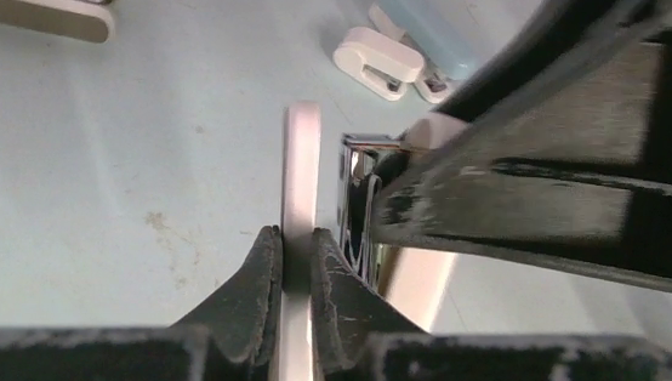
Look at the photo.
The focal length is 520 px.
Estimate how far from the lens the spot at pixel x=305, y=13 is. I'd estimate 42.8 cm.
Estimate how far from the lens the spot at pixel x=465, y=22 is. I'd estimate 51.0 cm.
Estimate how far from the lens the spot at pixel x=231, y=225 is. I'd estimate 32.6 cm.
